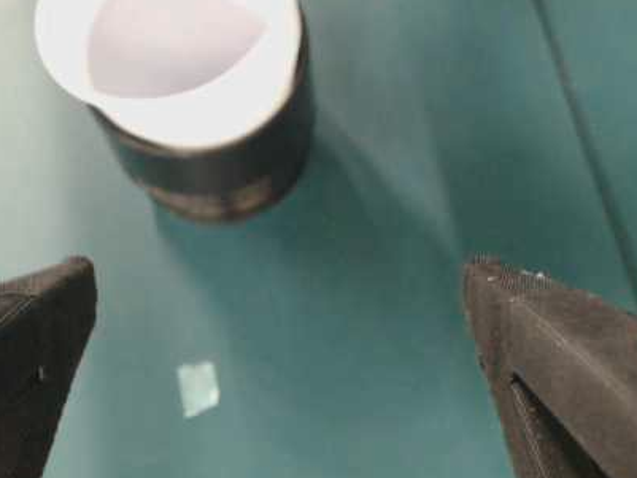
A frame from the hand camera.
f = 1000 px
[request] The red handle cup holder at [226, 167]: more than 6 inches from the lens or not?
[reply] Yes
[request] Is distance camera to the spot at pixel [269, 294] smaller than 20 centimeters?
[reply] No
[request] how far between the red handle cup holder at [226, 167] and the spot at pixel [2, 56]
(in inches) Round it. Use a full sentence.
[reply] In the real scene, the red handle cup holder at [226, 167] and the spot at pixel [2, 56] are separated by 5 inches, point to point.
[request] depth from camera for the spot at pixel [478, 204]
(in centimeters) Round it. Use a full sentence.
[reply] The camera sees the spot at pixel [478, 204] at a depth of 35 centimeters.
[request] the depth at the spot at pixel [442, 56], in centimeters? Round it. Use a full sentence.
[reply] The distance between the lens and the spot at pixel [442, 56] is 38 centimeters.
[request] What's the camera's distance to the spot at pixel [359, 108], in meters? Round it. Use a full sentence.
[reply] Relative to the camera, the spot at pixel [359, 108] sits at a depth of 0.37 meters.
